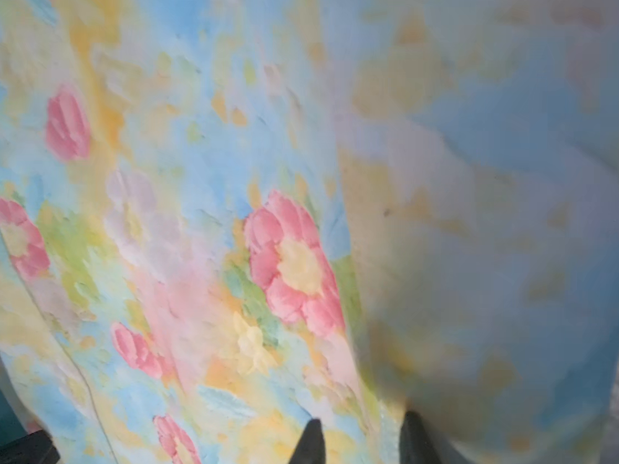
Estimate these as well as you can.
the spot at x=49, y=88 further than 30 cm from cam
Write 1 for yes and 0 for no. 0
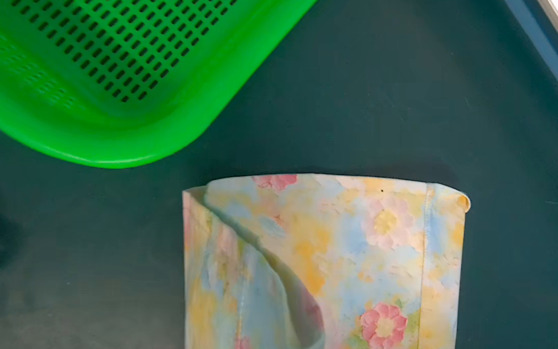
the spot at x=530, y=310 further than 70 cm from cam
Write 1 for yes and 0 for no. 0
